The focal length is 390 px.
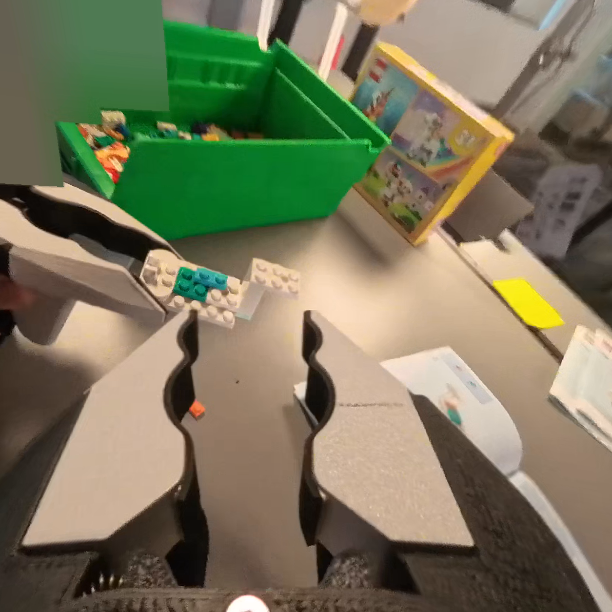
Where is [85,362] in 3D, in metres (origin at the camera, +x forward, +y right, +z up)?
(0.245, -0.150, -0.038)

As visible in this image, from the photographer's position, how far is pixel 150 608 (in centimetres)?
4.5

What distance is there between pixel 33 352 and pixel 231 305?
15.3cm

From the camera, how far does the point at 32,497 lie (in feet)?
0.198

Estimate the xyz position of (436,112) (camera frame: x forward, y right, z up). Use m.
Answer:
(0.486, 0.137, 0.209)

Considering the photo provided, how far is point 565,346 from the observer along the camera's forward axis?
0.535 meters

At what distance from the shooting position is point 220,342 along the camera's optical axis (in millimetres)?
306

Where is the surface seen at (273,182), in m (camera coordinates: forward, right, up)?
(0.377, -0.034, 0.111)

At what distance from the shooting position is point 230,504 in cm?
22.6

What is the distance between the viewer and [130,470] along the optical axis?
0.222ft

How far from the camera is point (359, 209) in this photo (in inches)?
21.55

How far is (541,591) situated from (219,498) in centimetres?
20.5

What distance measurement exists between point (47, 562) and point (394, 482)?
0.060 metres

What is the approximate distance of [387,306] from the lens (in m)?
0.434

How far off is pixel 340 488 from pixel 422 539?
0.015 metres

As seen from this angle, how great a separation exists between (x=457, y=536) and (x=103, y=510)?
0.059 metres

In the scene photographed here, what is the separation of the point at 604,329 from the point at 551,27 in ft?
17.049

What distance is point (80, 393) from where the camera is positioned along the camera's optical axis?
0.754ft
